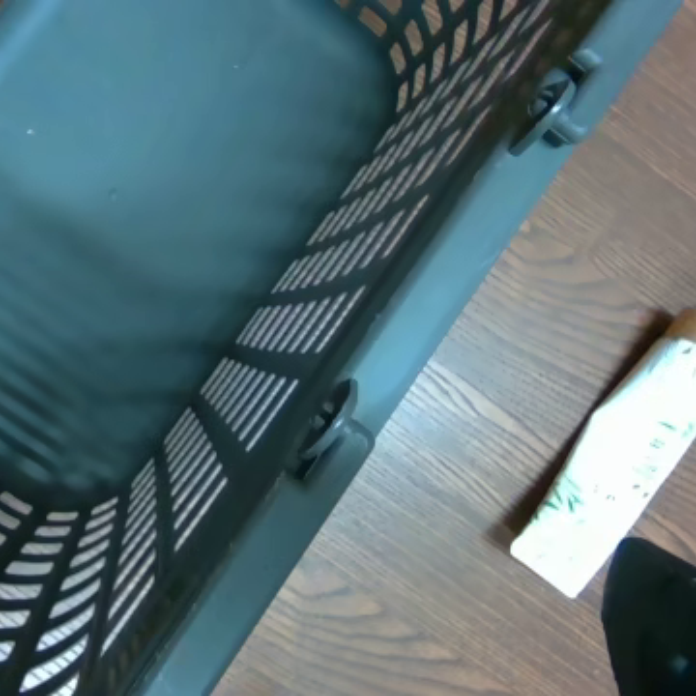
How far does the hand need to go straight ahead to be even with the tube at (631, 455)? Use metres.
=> That'd be 0.281 metres.
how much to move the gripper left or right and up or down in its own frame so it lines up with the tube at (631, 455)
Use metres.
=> It's 0.249 metres right and 0.180 metres down.
